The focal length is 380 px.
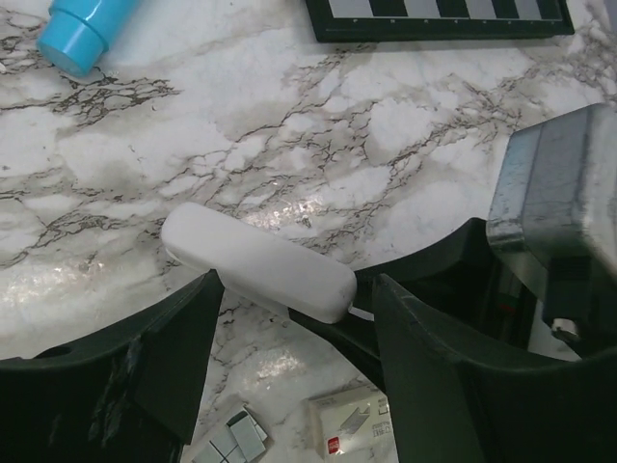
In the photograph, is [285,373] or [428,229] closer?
[285,373]

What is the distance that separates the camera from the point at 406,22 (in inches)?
11.77

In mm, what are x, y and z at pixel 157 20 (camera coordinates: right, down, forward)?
(-97, -137, 237)

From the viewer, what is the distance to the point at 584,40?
1.469 feet

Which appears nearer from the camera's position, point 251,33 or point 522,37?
point 251,33

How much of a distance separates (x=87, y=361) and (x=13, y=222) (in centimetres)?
17.2

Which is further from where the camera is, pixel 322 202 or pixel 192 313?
pixel 322 202

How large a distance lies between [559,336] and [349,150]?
0.694 feet

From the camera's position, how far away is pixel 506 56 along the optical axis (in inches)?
15.00

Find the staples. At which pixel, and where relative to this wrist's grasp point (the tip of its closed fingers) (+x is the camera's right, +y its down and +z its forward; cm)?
[229,445], offset (-4.0, 10.2, 6.7)

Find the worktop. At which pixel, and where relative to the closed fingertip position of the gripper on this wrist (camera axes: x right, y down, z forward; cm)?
(405, 145), offset (8.4, -9.3, 16.0)

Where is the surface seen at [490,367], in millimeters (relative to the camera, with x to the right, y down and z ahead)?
(28, 20, 59)

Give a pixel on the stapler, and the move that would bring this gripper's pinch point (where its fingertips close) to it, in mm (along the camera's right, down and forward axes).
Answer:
(255, 263), offset (-20, -5, 35)

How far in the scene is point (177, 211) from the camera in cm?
19.6

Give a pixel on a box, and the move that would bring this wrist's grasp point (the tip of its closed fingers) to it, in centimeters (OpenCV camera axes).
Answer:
(352,420), offset (3.3, 9.9, 9.1)

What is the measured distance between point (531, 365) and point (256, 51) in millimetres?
262

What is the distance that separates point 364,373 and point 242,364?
75 millimetres

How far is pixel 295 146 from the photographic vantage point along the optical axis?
0.267 meters

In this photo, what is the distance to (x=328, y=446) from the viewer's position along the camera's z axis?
23.2 cm

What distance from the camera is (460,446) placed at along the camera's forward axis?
0.068 meters

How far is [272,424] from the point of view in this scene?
0.235 meters
